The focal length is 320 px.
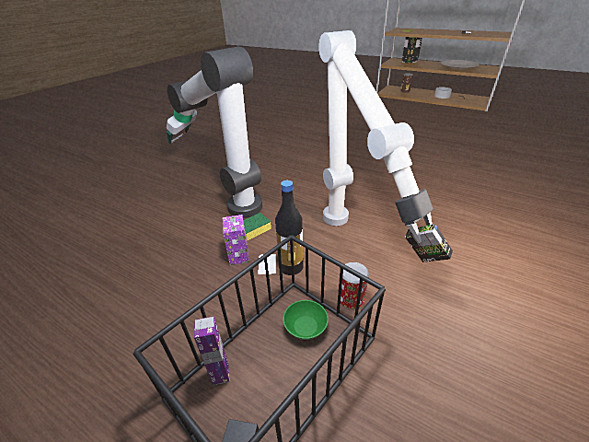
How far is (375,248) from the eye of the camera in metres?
1.049

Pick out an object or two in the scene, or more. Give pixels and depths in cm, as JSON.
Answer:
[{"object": "bottle", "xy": [288, 226], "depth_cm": 85.0}, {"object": "box", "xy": [430, 244], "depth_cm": 73.4}, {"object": "can", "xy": [352, 285], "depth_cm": 80.2}]

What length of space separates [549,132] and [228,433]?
210.8 cm

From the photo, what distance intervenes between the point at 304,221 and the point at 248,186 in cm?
23.9

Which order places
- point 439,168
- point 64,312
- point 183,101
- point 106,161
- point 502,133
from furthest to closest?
point 502,133
point 106,161
point 439,168
point 183,101
point 64,312

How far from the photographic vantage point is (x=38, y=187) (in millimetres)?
1431

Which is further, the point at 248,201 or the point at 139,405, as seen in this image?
the point at 248,201

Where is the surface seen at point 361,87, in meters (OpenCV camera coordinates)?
(0.163, -0.328, 0.777)

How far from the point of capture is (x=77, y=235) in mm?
1149

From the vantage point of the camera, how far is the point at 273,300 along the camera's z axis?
874 mm

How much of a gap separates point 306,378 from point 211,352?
0.708 ft

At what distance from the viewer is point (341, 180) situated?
104.1 cm

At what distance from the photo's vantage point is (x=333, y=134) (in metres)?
0.975

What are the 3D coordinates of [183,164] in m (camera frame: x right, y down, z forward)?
(-0.548, -0.280, 1.568)

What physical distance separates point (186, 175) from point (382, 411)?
1.230m

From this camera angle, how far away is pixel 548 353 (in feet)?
2.447

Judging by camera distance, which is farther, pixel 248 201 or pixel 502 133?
pixel 502 133

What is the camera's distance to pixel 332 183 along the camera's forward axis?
1.038 metres
